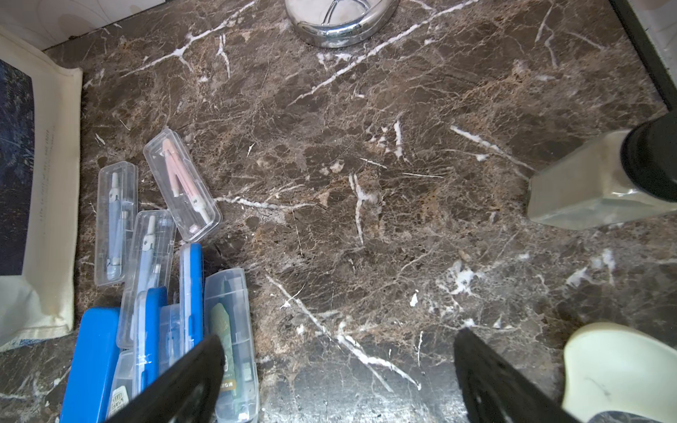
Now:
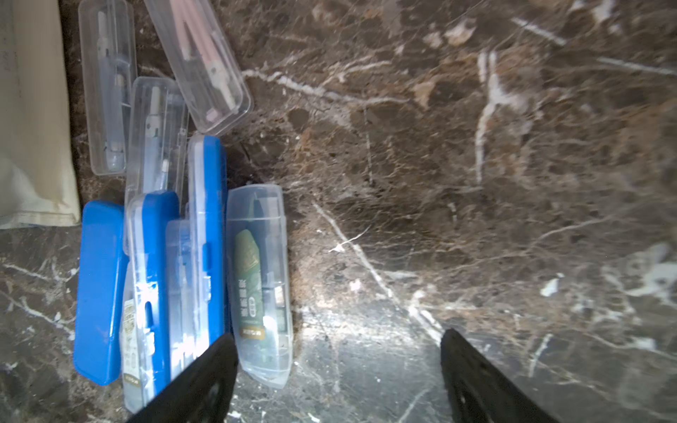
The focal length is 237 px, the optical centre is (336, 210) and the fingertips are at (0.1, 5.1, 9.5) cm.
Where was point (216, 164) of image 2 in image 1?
[198, 259]
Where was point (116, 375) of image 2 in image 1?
out of view
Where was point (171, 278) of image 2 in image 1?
[162, 351]
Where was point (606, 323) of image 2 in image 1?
[447, 315]
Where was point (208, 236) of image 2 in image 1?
[193, 310]
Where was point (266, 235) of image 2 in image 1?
[234, 305]
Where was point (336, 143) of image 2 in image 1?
[278, 234]
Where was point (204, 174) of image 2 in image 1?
[190, 267]
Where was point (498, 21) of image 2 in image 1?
[354, 160]
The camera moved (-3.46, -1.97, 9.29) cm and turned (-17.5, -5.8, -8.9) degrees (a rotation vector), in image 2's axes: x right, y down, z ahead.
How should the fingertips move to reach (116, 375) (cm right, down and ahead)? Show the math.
Same point in image 1: out of view, so can't triangulate
Depth by eye ≈ 22.2 cm
Right of the camera ≈ -20.7 cm
Down from the camera ≈ 14.5 cm
Offset = (right, down, depth) - fingertips = (-20.7, 14.5, 22.2) - (0.1, 5.1, 9.5) = (-20.8, 9.4, 12.7) cm
Between the fingers? no
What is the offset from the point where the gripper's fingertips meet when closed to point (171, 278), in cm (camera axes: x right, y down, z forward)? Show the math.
Same point in image 1: (162, 351)
Lens distortion: small, but non-square pixels can throw off triangulation
Depth by eye ≈ 15.7 cm
Right of the camera ≈ -11.0 cm
Down from the camera ≈ 4.2 cm
Offset = (right, down, depth) - fingertips = (-11.0, 4.2, 15.7) - (0.1, 5.1, 9.5) = (-11.1, -0.9, 6.2) cm
Between the fingers? no
